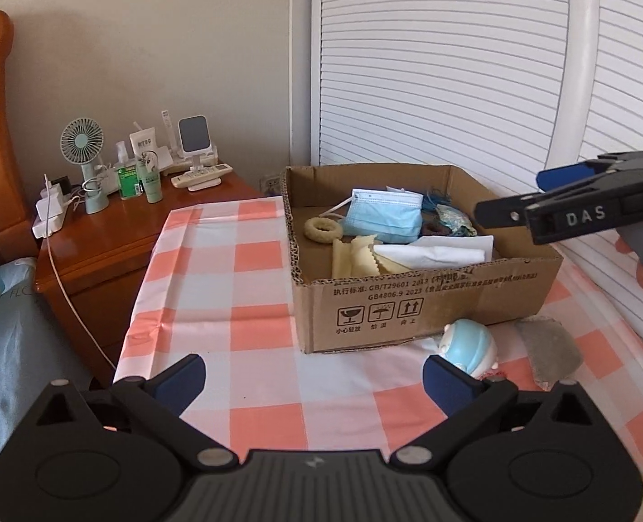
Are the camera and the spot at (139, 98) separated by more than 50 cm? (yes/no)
yes
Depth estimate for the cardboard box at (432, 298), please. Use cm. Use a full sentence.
The camera depth at the cardboard box at (432, 298) is 25.6 cm.
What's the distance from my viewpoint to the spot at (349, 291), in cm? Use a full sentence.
The spot at (349, 291) lies at roughly 23.7 cm from the camera.
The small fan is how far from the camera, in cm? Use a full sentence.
The estimated depth of the small fan from the camera is 57.9 cm.
